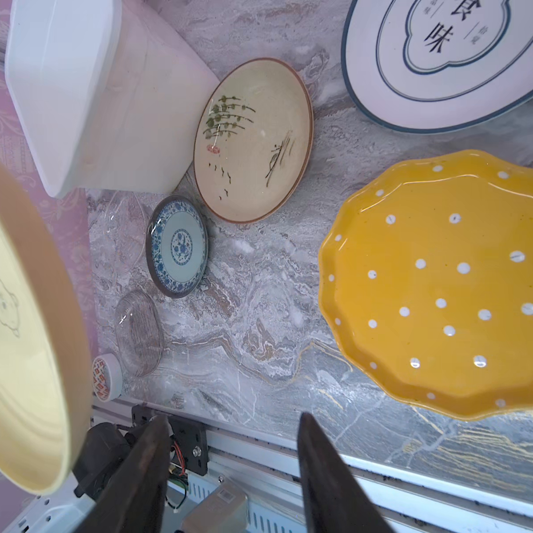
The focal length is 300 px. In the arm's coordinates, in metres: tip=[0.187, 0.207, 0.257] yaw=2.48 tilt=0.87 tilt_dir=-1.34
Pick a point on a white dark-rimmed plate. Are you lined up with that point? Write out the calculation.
White dark-rimmed plate: at (443, 63)
Where the gripper would land if it went straight down: (408, 325)
Error right in the picture: about 0.032 m
Error up in the picture: about 0.208 m
Picture right, in the arm's axes = (cos(yaw), sin(yaw)) = (cos(2.48), sin(2.48)) = (-0.789, 0.614)
Picture up, in the arm's axes = (-sin(yaw), cos(yaw)) = (-0.614, -0.789)
Move = error right * picture right + error up * picture up = 0.032 * (-0.789, 0.614) + 0.208 * (-0.614, -0.789) = (-0.153, -0.144) m
Target = tip + move = (0.187, 0.207) + (-0.153, -0.144) = (0.034, 0.063) m
Length of the move = sqrt((-0.153)^2 + (-0.144)^2) = 0.210 m
Lined up (within 0.02 m)? 0.210 >= 0.02, so no
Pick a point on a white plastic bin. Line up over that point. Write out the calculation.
White plastic bin: at (111, 85)
Where the gripper would land if it went straight down: (408, 325)
Error right in the picture: about -0.229 m
Error up in the picture: about 0.225 m
Picture right, in the arm's axes = (cos(yaw), sin(yaw)) = (cos(2.48), sin(2.48)) = (-0.789, 0.614)
Picture up, in the arm's axes = (-sin(yaw), cos(yaw)) = (-0.614, -0.789)
Move = error right * picture right + error up * picture up = -0.229 * (-0.789, 0.614) + 0.225 * (-0.614, -0.789) = (0.043, -0.318) m
Target = tip + move = (0.187, 0.207) + (0.043, -0.318) = (0.230, -0.111) m
Length of the move = sqrt(0.043^2 + (-0.318)^2) = 0.321 m
Lined up already (within 0.02 m)? 0.321 >= 0.02, so no
